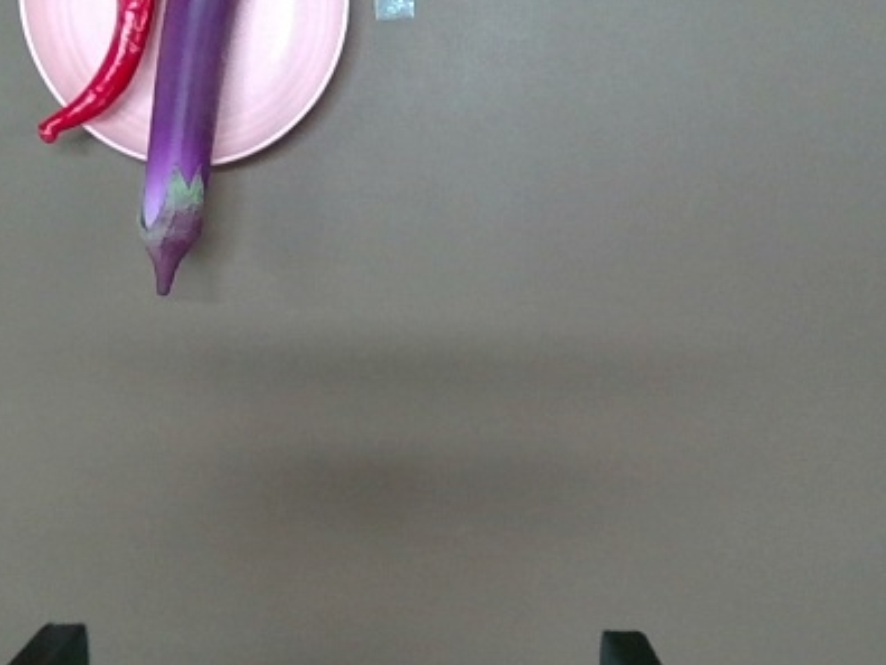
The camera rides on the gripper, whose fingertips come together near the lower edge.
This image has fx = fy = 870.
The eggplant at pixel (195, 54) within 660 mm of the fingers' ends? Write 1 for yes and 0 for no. 1
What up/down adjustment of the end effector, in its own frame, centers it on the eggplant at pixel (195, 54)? 183 mm up
